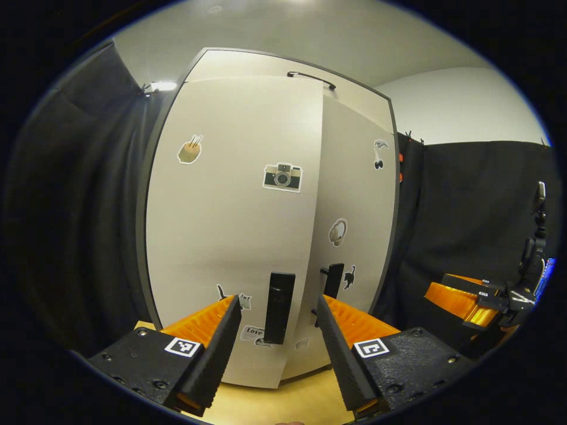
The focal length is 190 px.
camera to pixel (157, 124) distance pls
Tell me briefly.
Answer: Approximately 209 millimetres.
Please tell me the depth of pixel (250, 213) as seen from the camera. Tell me briefly.
Answer: Roughly 223 millimetres from the viewpoint.
What's the depth of pixel (250, 139) in this frame? Tell me briefly.
Answer: Roughly 221 millimetres from the viewpoint.
So how far away from us is pixel (277, 254) in this picture? Answer in a sentence.
Answer: I'd say 228 millimetres.
Is the camera more than 500 millimetres away from pixel (164, 150)?
Answer: No
If I'm looking through this camera, how far away is pixel (265, 139)? Tell me briefly.
Answer: Around 223 millimetres.
How far away from the viewer does pixel (262, 266) sit? Answer in a sentence.
Answer: The depth is 226 millimetres.
How far off is pixel (157, 124) from pixel (250, 139)? Tell me briefly.
Answer: Estimated: 157 millimetres.
